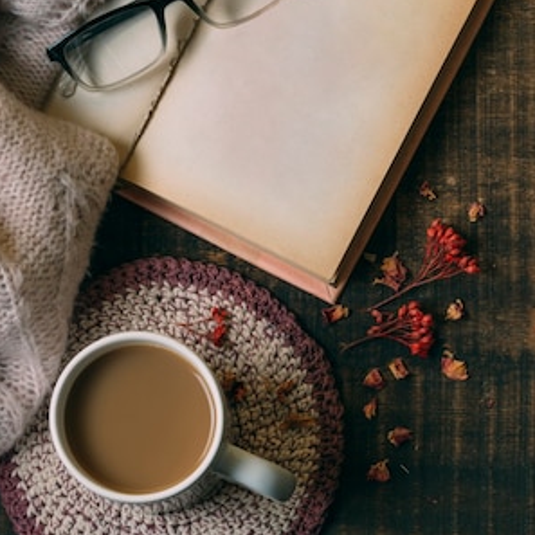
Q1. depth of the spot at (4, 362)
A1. roughly 36.3 inches

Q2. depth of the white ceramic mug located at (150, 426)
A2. roughly 35.1 inches

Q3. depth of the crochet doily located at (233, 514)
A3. roughly 36.8 inches

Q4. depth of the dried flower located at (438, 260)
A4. roughly 37.7 inches

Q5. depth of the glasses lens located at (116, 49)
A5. roughly 37.0 inches

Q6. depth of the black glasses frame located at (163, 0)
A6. roughly 36.7 inches

